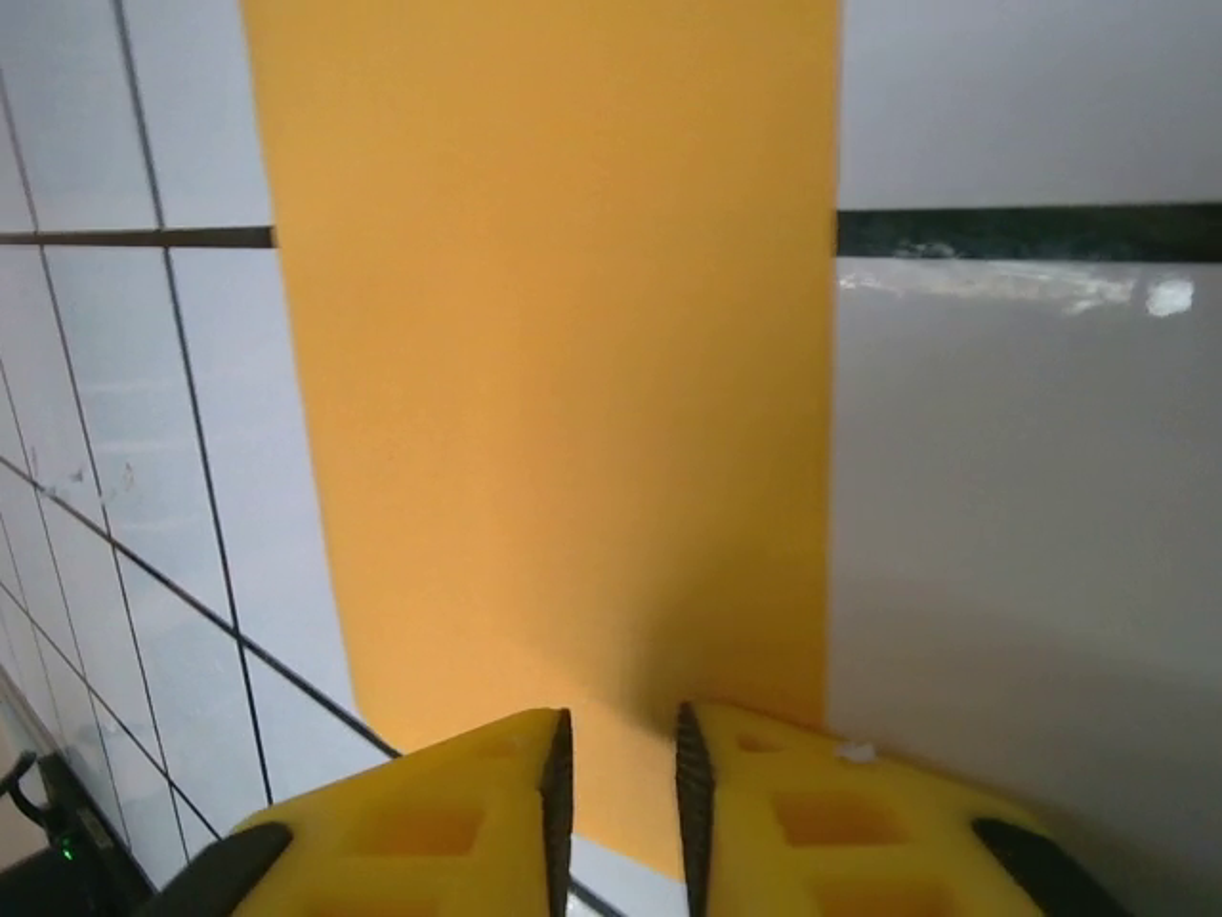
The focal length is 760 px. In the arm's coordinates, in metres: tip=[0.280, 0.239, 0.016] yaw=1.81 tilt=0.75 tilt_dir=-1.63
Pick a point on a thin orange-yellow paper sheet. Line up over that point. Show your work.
Thin orange-yellow paper sheet: at (554, 209)
Where the gripper would land: (660, 721)
Offset right in the picture ≈ -0.014 m
Offset up in the picture ≈ 0.064 m
Picture right, in the arm's axes = (cos(yaw), sin(yaw)) = (cos(1.81), sin(1.81)) = (-0.237, 0.972)
Picture up, in the arm's axes = (-sin(yaw), cos(yaw)) = (-0.972, -0.237)
Move = offset right · picture right + offset up · picture up = -0.014 · (-0.237, 0.972) + 0.064 · (-0.972, -0.237) = (-0.059, -0.029) m
New position = tip + move = (0.280, 0.239) + (-0.059, -0.029) = (0.221, 0.210) m
Length of the move = √((-0.059)² + (-0.029)²) = 0.066 m
Lined up before moving (within 0.02 m)? 0.066 ≥ 0.02, so no
